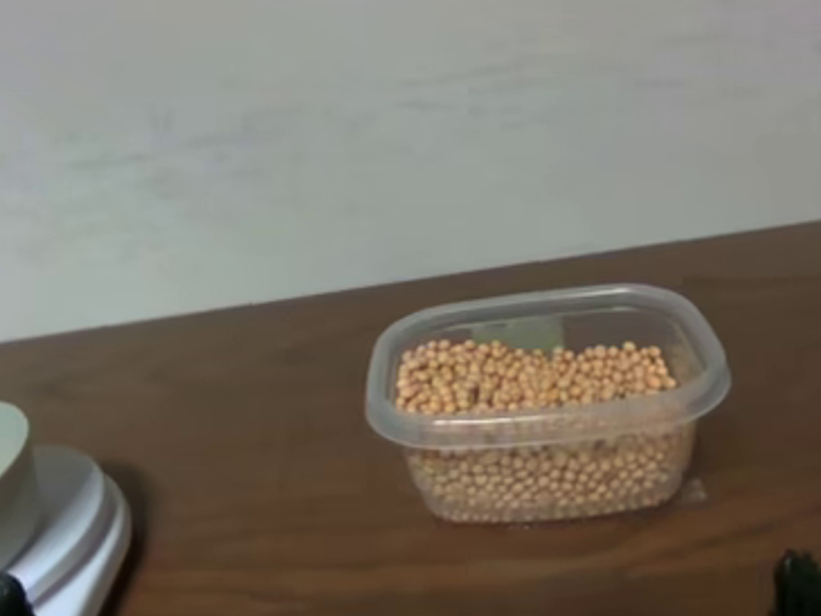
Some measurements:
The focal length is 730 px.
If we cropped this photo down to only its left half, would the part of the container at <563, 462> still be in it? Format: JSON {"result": "no"}
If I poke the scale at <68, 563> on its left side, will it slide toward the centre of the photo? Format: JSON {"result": "yes"}
